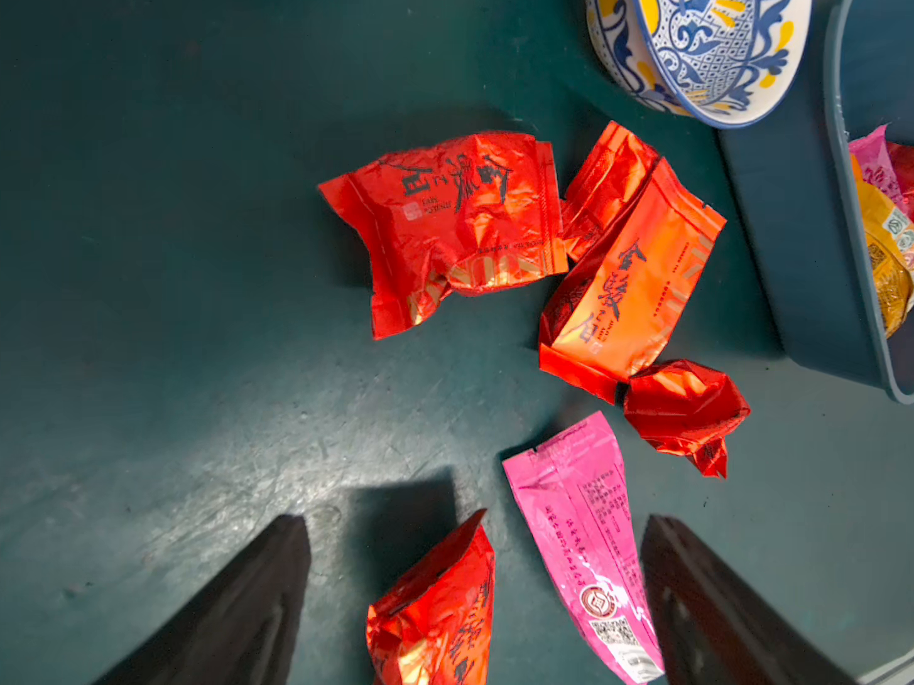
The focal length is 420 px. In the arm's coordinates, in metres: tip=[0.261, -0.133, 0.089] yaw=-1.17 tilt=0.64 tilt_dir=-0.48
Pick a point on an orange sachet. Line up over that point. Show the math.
Orange sachet: pixel (615, 306)
Spot straight below the gripper: (377, 429)
Offset right in the picture ≈ 0.099 m
Offset up in the picture ≈ 0.043 m
Picture right, in the arm's axes = (cos(yaw), sin(yaw)) = (cos(-1.17), sin(-1.17)) = (0.390, -0.921)
Picture up, in the arm's axes = (-sin(yaw), cos(yaw)) = (0.921, 0.390)
Move = offset right × picture right + offset up × picture up = 0.099 × (0.390, -0.921) + 0.043 × (0.921, 0.390) = (0.078, -0.074) m
Goal = tip + move = (0.261, -0.133) + (0.078, -0.074) = (0.339, -0.207) m
Distance to move = √(0.078² + (-0.074)²) = 0.108 m
Lined up already (within 0.02 m)? 0.108 ≥ 0.02, so no
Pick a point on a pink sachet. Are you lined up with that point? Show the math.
Pink sachet: pixel (569, 476)
Spot straight below the gripper: (377, 429)
Offset right in the picture ≈ 0.084 m
Offset up in the picture ≈ -0.031 m
Picture right, in the arm's axes = (cos(yaw), sin(yaw)) = (cos(-1.17), sin(-1.17)) = (0.390, -0.921)
Picture up, in the arm's axes = (-sin(yaw), cos(yaw)) = (0.921, 0.390)
Move = offset right × picture right + offset up × picture up = 0.084 × (0.390, -0.921) + (-0.031) × (0.921, 0.390) = (0.004, -0.089) m
Goal = tip + move = (0.261, -0.133) + (0.004, -0.089) = (0.265, -0.222) m
Distance to move = √(0.004² + (-0.089)²) = 0.089 m
Lined up (within 0.02 m)? 0.089 ≥ 0.02, so no
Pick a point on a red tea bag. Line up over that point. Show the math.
Red tea bag: pixel (452, 210)
Spot straight below the gripper: (377, 429)
Offset right in the picture ≈ 0.020 m
Offset up in the picture ≈ 0.077 m
Picture right, in the arm's axes = (cos(yaw), sin(yaw)) = (cos(-1.17), sin(-1.17)) = (0.390, -0.921)
Picture up, in the arm's axes = (-sin(yaw), cos(yaw)) = (0.921, 0.390)
Move = offset right × picture right + offset up × picture up = 0.020 × (0.390, -0.921) + 0.077 × (0.921, 0.390) = (0.079, 0.012) m
Goal = tip + move = (0.261, -0.133) + (0.079, 0.012) = (0.340, -0.121) m
Distance to move = √(0.079² + 0.012²) = 0.080 m
Lined up already (within 0.02 m)? 0.080 ≥ 0.02, so no
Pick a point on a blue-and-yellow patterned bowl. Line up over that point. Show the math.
Blue-and-yellow patterned bowl: pixel (699, 10)
Spot straight below the gripper: (377, 429)
Offset right in the picture ≈ 0.159 m
Offset up in the picture ≈ 0.178 m
Picture right, in the arm's axes = (cos(yaw), sin(yaw)) = (cos(-1.17), sin(-1.17)) = (0.390, -0.921)
Picture up, in the arm's axes = (-sin(yaw), cos(yaw)) = (0.921, 0.390)
Move = offset right × picture right + offset up × picture up = 0.159 × (0.390, -0.921) + 0.178 × (0.921, 0.390) = (0.226, -0.077) m
Goal = tip + move = (0.261, -0.133) + (0.226, -0.077) = (0.487, -0.210) m
Distance to move = √(0.226² + (-0.077)²) = 0.239 m
Lined up already (within 0.02 m)? 0.239 ≥ 0.02, so no
